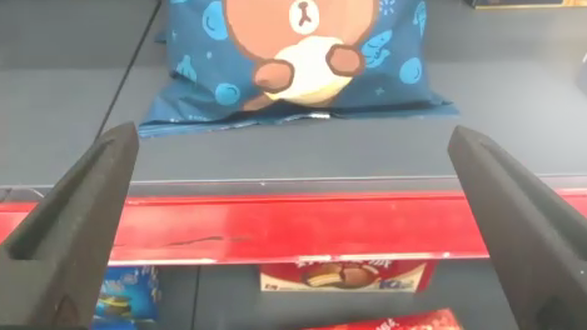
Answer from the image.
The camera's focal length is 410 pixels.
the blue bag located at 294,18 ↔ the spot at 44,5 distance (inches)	13.6
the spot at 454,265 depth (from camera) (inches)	28.6
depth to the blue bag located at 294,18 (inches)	9.4
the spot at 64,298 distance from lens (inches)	2.9
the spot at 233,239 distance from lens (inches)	9.6
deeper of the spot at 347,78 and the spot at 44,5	spot at 44,5
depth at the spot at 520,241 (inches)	3.7
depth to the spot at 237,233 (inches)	9.6
